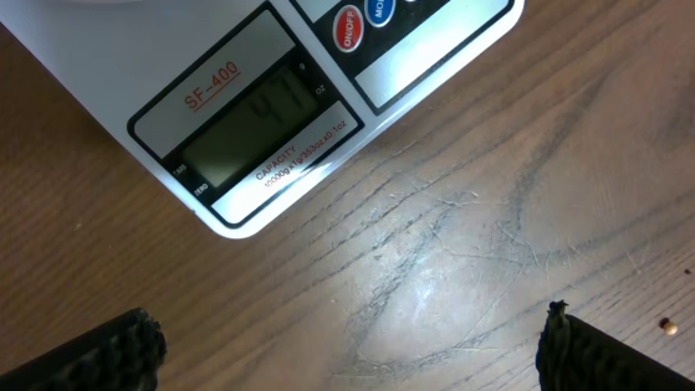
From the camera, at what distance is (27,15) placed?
5.17 inches

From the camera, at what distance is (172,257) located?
0.179 metres

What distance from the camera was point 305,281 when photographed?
18.7 cm

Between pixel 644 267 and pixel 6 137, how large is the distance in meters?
0.294

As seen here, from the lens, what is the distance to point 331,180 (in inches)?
6.95

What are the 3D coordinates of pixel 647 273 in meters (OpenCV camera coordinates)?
(0.152, 0.040, 0.200)

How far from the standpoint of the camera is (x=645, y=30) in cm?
17.1

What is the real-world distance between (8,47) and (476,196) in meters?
0.199

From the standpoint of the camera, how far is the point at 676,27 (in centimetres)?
17.1

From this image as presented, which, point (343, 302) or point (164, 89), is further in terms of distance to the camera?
point (343, 302)

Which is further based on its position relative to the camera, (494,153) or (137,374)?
(494,153)

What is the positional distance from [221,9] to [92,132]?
3.01 inches

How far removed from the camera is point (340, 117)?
154 mm

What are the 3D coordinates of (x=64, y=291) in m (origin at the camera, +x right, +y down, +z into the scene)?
(-0.125, 0.042, 0.179)

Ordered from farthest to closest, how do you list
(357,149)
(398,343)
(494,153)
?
(398,343)
(494,153)
(357,149)

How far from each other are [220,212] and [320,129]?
51 mm

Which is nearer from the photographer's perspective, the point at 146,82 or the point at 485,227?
the point at 146,82

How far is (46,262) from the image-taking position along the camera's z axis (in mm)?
175

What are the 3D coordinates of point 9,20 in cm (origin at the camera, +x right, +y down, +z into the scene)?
(-11.0, -5.7, 13.2)

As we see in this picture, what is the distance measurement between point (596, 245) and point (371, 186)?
0.116m

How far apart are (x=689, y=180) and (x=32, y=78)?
291 mm

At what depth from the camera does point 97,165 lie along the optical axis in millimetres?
167

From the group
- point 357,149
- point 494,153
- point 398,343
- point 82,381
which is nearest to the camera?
point 82,381
